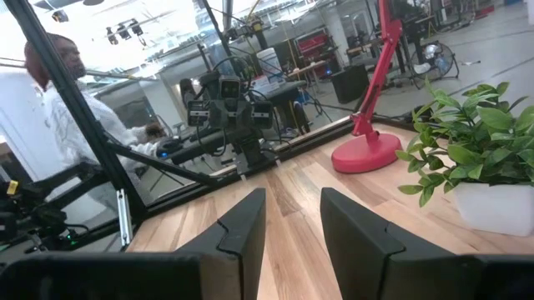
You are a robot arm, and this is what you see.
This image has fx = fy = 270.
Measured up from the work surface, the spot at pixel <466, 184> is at 75mm.
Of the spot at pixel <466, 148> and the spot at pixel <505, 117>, the spot at pixel <505, 117> is higher.
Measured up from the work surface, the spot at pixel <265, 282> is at 0mm.
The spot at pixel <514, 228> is 18mm above the work surface.
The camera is 260mm above the work surface.
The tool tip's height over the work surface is 208mm.
